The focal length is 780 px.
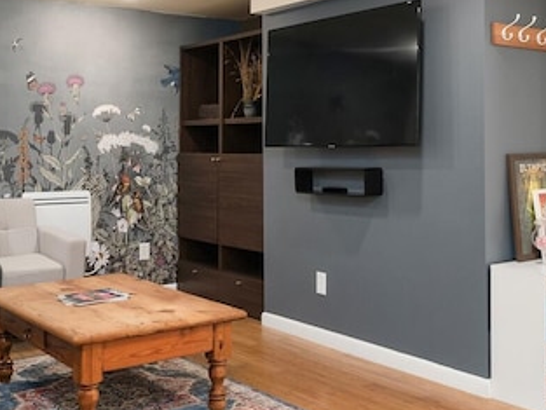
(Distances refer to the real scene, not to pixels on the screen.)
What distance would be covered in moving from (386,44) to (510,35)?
615 millimetres

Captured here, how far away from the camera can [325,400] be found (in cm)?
365

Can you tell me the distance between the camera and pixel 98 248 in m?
5.88

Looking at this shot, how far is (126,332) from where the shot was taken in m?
3.04

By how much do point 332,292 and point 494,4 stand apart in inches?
73.6

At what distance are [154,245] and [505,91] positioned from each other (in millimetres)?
3311

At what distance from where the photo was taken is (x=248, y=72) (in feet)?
18.3

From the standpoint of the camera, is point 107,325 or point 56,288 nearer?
point 107,325

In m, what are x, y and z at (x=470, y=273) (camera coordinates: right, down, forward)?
(0.95, 0.33, 3.74)

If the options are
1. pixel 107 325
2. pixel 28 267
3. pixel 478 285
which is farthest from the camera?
pixel 28 267

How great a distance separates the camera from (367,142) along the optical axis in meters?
4.05

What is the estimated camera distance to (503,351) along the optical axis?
11.8 ft

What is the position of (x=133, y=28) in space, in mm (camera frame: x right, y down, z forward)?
(-1067, -1350, 5929)

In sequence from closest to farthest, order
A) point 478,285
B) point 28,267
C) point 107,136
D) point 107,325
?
point 107,325
point 478,285
point 28,267
point 107,136

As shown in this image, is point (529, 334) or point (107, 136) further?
point (107, 136)

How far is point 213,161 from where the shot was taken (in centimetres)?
571

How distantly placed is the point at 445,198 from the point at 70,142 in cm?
302

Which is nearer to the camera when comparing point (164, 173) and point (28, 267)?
point (28, 267)

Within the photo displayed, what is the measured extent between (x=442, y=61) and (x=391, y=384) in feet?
5.32

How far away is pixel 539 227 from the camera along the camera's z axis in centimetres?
372

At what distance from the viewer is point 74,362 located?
3047 millimetres

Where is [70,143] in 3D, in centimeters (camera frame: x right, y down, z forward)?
(-148, -45, 571)

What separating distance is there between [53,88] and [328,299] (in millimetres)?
2578
